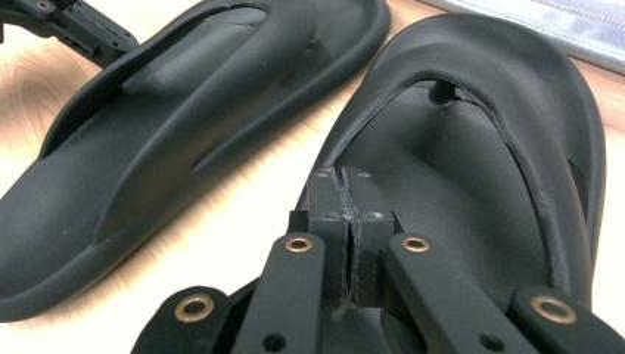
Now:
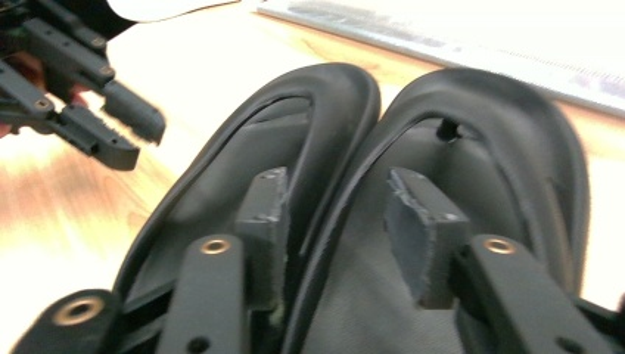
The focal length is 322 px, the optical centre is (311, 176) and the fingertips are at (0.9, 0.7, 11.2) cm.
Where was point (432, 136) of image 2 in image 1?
[424, 98]
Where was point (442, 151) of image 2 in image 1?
[436, 116]
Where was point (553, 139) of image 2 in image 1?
[566, 103]
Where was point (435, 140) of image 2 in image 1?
[428, 104]
